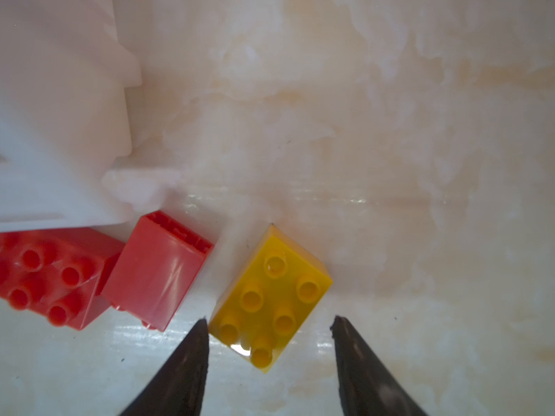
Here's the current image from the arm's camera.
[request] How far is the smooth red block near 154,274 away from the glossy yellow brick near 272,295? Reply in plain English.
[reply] I get 2.0 inches.
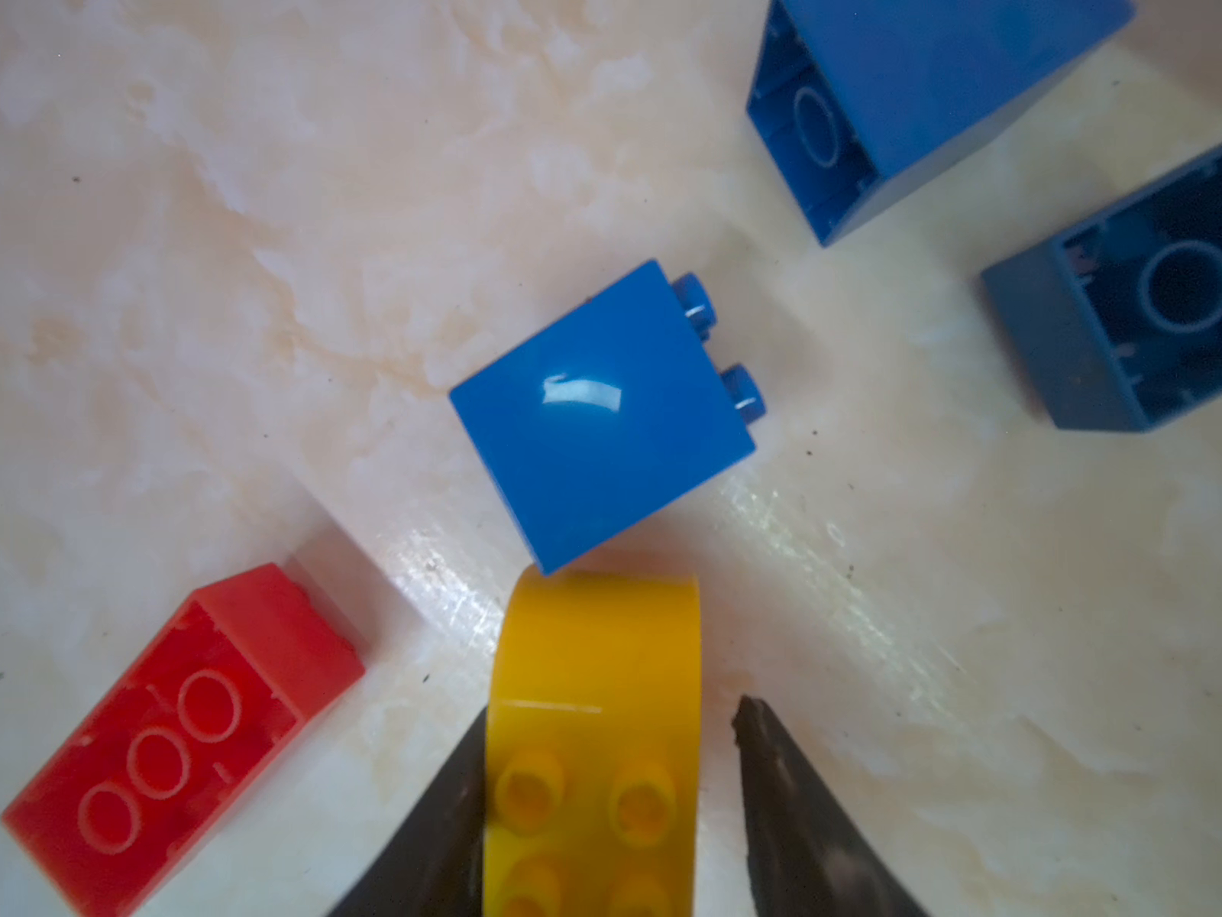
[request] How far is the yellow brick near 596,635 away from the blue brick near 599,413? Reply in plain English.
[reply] I get 1.3 inches.
